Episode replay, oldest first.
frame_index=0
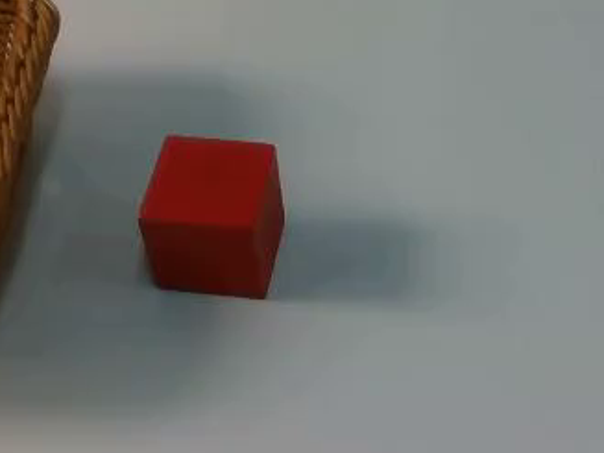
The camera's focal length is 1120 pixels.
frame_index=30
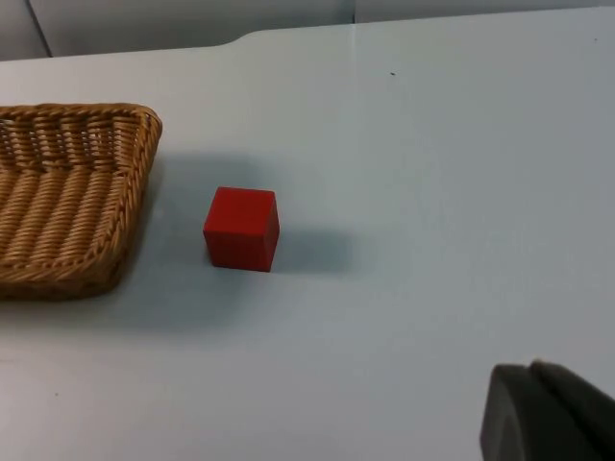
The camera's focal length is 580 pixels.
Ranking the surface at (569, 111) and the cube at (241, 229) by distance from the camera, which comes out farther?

the surface at (569, 111)

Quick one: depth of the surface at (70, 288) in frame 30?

453 millimetres

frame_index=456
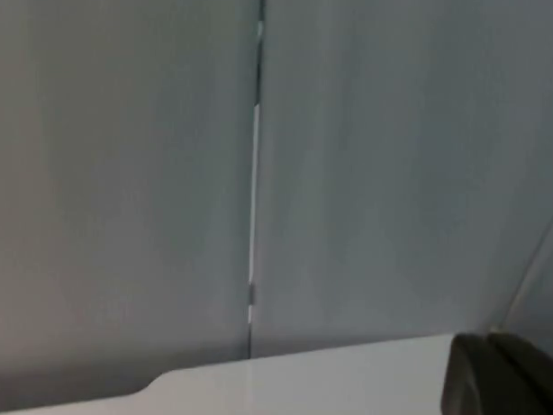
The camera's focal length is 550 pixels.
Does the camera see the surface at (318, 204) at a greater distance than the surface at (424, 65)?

yep

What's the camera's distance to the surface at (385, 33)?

559 millimetres

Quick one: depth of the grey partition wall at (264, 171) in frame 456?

640 millimetres

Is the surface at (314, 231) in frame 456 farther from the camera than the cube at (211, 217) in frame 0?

yep

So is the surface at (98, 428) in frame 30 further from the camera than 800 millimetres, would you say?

nope

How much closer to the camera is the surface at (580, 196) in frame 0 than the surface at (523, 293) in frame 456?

337 millimetres

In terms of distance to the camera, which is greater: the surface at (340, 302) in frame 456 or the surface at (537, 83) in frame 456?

the surface at (340, 302) in frame 456

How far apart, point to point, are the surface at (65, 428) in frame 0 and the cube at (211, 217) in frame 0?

101 millimetres

